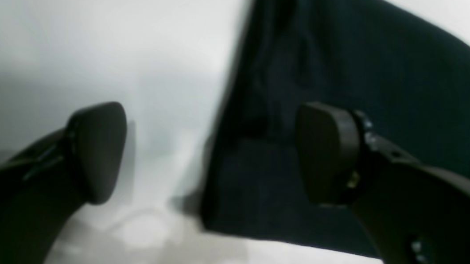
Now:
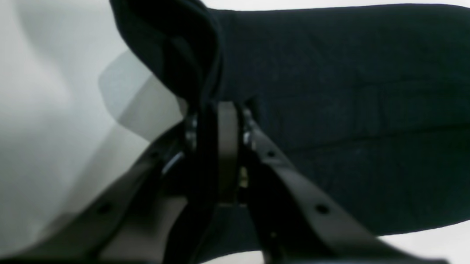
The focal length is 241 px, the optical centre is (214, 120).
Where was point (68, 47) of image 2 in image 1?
[115, 5]
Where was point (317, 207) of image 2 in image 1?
on the gripper
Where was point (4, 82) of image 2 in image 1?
[20, 29]
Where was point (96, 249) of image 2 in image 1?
on the gripper
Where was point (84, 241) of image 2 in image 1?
on the gripper
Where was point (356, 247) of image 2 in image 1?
on the gripper
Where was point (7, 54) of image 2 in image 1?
out of view
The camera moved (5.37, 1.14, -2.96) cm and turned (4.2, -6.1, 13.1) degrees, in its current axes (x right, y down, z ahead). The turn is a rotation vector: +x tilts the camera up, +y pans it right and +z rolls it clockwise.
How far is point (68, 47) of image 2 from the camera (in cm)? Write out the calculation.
Match in image 1: (115, 5)
Lens distortion: small
With the camera's turn undone = (115, 5) rotated by (-4.2, 6.1, -13.1) degrees = (126, 51)
Shift in x = 126 - 68 = 58 px
Pixels from centre = 126 - 214 = -88 px
Depth = (focal length * move right - pixels from centre * move ahead) / shift = (241 * 5.37 - (-88) * (-2.96)) / 58 = (1294.17 - 260.48) / 58 = 1033.69 / 58 = 17.8 cm
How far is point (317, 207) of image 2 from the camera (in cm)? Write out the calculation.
Match in image 1: it moves with the camera, so can't triangulate
Estimated depth ≈ 6.2 cm
